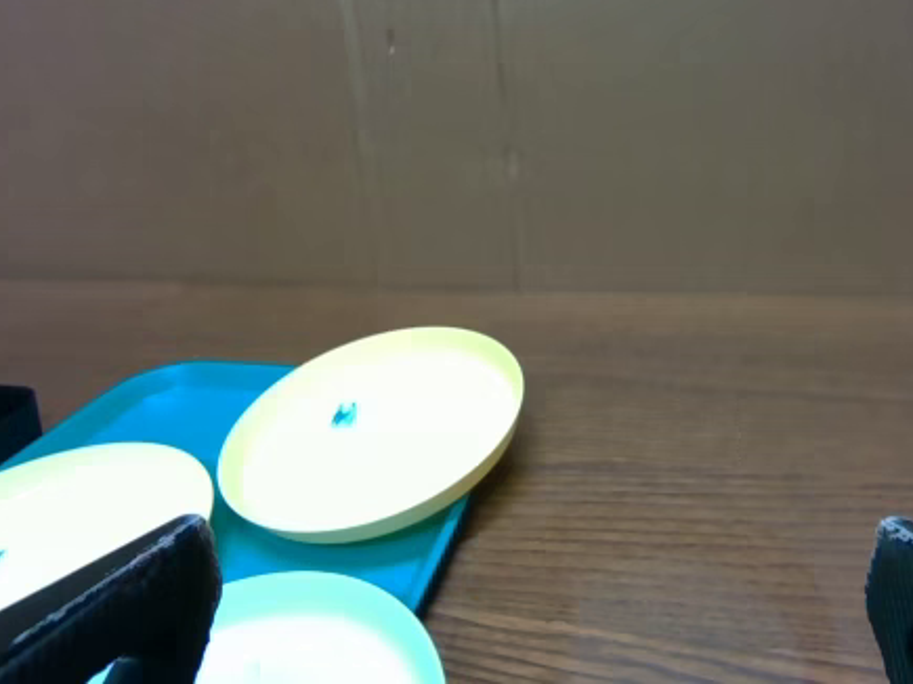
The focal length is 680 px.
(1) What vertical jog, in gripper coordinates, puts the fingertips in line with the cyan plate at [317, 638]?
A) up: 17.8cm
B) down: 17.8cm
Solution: B) down: 17.8cm
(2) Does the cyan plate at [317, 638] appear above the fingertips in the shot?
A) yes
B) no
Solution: B) no
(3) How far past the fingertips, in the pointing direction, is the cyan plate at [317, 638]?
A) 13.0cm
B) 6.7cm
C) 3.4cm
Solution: A) 13.0cm
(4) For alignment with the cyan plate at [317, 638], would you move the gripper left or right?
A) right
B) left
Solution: B) left
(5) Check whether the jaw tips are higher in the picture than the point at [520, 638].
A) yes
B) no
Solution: A) yes
